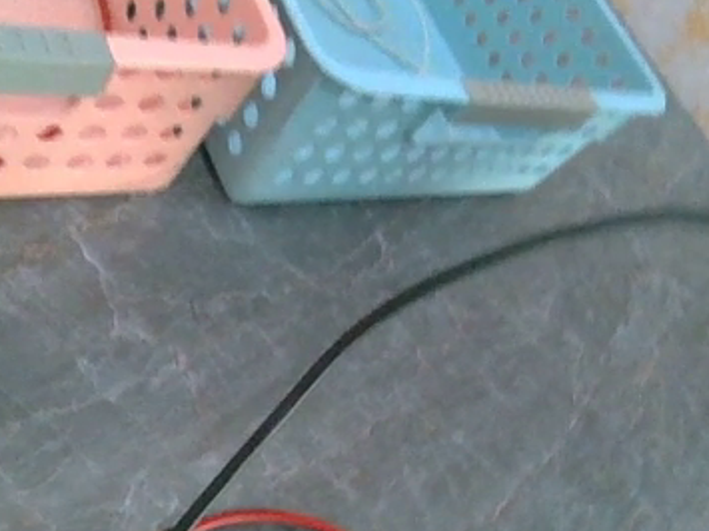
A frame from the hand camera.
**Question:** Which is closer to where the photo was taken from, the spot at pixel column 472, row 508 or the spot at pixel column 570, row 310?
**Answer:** spot at pixel column 472, row 508

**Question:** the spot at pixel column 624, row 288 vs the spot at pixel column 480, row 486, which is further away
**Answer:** spot at pixel column 624, row 288

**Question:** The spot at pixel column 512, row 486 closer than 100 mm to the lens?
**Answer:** no

